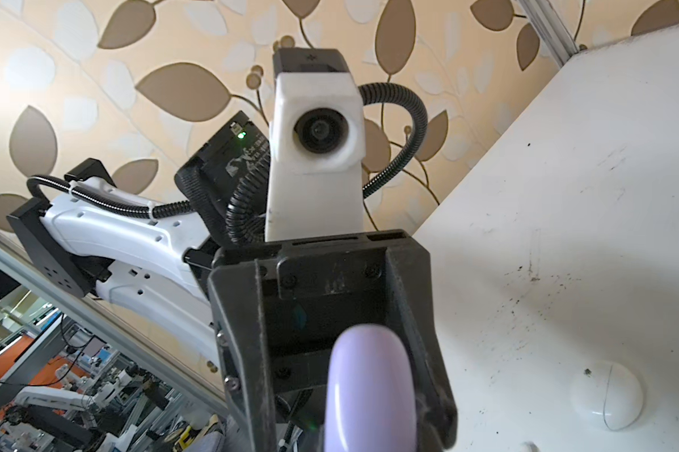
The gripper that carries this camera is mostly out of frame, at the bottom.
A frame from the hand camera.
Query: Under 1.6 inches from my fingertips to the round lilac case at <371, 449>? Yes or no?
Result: Yes
